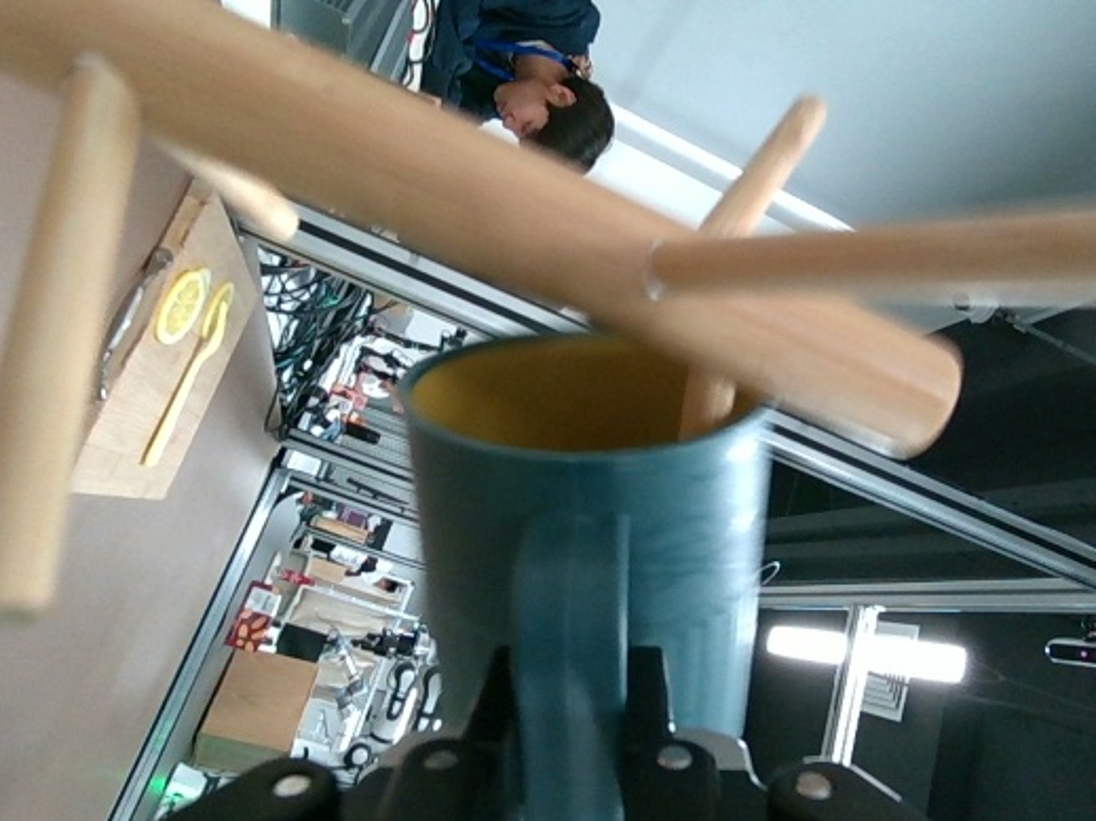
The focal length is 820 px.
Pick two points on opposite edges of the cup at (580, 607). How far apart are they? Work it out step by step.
Physical size ≈ 6.3 cm
Endpoints: (427, 621), (757, 591)
Apparent size = √((757 - 427)² + (621 - 591)²) = 331 px
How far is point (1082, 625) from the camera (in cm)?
106.4
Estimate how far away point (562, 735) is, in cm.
12.1
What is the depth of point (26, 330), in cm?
11.3
